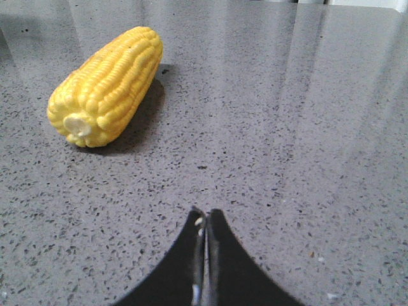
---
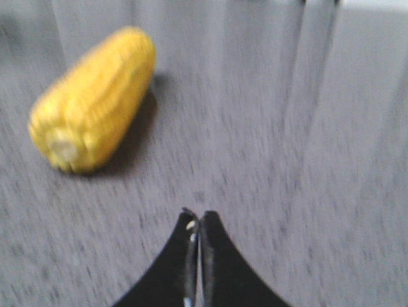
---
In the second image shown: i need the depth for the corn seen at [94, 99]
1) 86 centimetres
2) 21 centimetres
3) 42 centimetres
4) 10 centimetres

2) 21 centimetres

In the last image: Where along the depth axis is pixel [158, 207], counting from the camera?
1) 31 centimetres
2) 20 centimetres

2) 20 centimetres

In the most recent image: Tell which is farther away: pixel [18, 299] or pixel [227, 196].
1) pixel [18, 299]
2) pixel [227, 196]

2) pixel [227, 196]

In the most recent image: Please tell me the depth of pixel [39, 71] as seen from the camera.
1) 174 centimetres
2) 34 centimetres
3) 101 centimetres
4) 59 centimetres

2) 34 centimetres

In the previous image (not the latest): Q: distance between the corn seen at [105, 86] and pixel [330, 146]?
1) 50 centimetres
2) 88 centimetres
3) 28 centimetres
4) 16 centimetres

4) 16 centimetres

